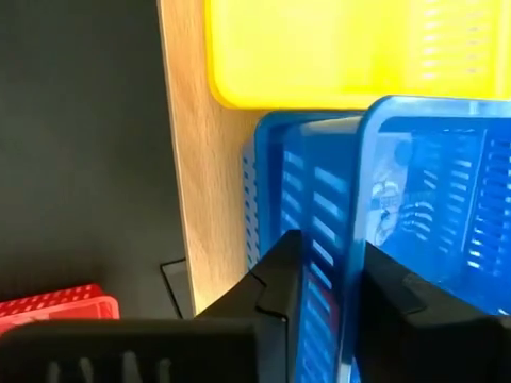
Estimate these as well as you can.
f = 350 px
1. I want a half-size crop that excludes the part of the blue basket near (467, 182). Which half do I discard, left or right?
Right
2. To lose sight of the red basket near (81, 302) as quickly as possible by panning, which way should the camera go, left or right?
Right
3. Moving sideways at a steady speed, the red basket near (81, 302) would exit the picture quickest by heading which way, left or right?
Left
